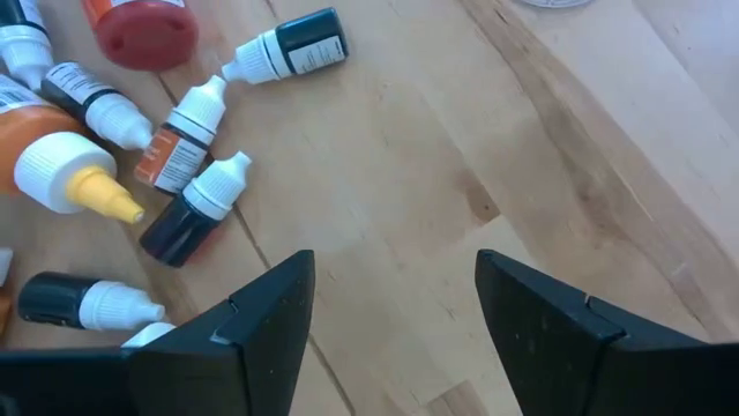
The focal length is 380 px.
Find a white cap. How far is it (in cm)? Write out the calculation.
Pixel: (214, 190)
Opposite edges: (199, 210), (242, 152)
Span in the image = √((242 - 199)² + (210 - 152)²) = 72 px
Physical span ≈ 2.6 cm
Depth = focal length · physical span / span in the image = 380 · 2.6 / 72 = 13.7 cm
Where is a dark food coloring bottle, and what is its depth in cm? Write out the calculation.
Pixel: (301, 46)
Opposite edges: (223, 73), (341, 32)
Span in the image = √((341 - 223)² + (73 - 32)²) = 125 px
Physical span ≈ 4.9 cm
Depth = focal length · physical span / span in the image = 380 · 4.9 / 125 = 14.9 cm
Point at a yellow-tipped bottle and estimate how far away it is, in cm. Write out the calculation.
Pixel: (65, 168)
Opposite edges: (64, 213), (105, 151)
Span in the image = √((105 - 64)² + (213 - 151)²) = 74 px
Physical span ≈ 2.6 cm
Depth = focal length · physical span / span in the image = 380 · 2.6 / 74 = 13.4 cm
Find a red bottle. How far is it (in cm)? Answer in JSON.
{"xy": [144, 29], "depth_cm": 13.4}
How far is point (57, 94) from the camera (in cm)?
14.2
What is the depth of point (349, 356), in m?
0.141
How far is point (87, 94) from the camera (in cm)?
14.1
